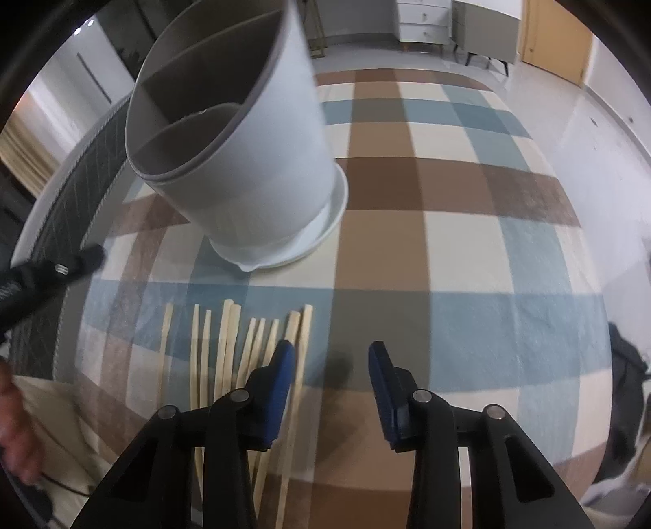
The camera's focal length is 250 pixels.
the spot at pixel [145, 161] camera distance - 9.4 cm
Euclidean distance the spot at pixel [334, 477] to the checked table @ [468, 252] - 17.2 cm
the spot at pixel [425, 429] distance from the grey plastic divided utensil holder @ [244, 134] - 12.0 cm
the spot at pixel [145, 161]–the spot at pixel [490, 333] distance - 22.5 cm
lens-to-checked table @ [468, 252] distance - 15.7 cm
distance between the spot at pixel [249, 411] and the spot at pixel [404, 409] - 5.1 cm
